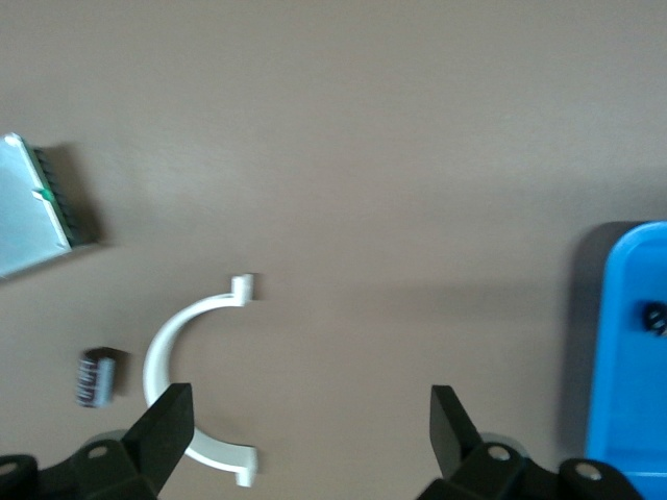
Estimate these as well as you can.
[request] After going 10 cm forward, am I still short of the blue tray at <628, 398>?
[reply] Yes.
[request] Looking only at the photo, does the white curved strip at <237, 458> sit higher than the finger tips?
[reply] No.
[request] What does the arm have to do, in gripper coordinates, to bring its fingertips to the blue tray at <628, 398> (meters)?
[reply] Right: 0.275 m / down: 0.086 m / forward: 0.193 m.
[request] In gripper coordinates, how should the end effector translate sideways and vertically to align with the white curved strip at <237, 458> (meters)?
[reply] Left: 0.084 m / down: 0.148 m.
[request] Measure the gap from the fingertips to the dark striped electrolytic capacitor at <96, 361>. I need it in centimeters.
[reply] 28.1 cm.
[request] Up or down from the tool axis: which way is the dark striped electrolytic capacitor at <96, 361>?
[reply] Down.
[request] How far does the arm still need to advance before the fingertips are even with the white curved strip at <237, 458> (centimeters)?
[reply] 20.0 cm.
